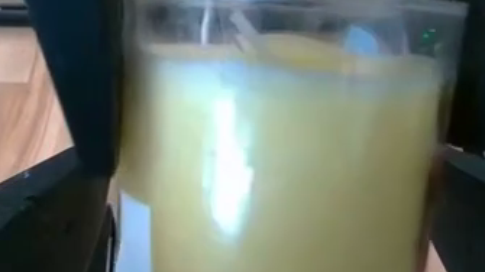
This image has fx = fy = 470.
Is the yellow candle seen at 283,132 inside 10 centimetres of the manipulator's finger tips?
Yes.
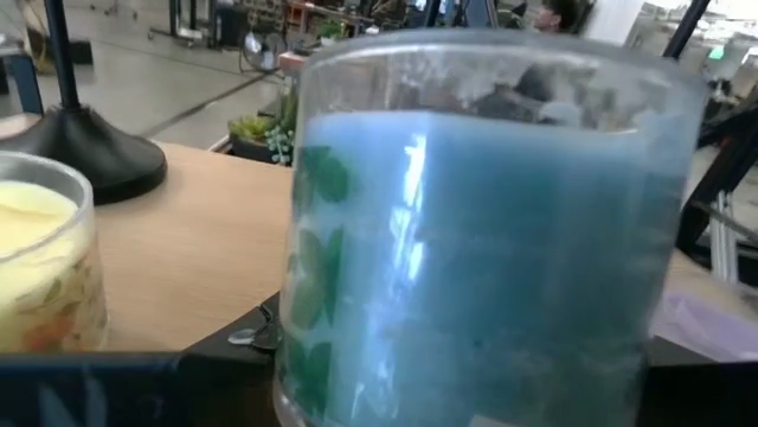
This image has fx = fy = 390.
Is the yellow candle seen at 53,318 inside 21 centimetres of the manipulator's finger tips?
Yes.
